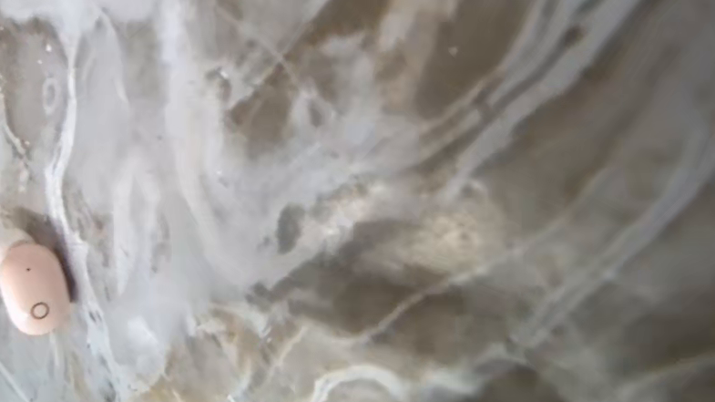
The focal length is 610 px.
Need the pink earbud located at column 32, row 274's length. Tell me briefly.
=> Probably 2.7 cm.
